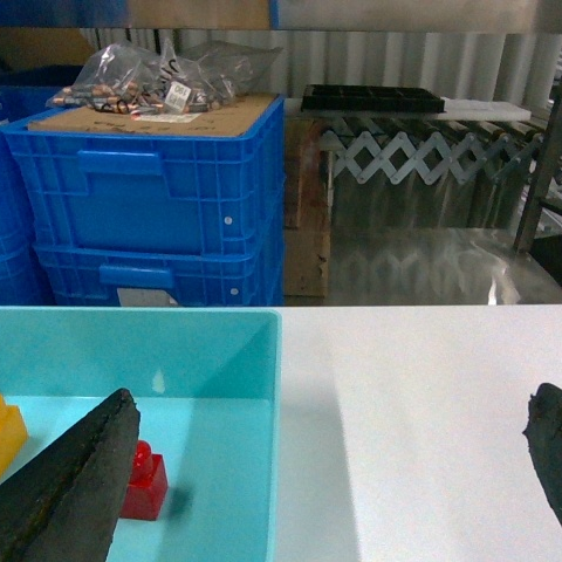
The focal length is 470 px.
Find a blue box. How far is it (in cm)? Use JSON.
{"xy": [200, 369], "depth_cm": 44.3}
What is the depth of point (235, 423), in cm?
43.3
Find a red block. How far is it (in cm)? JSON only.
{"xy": [148, 485], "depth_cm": 33.0}
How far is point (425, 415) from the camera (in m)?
0.459
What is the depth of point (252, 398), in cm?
45.9
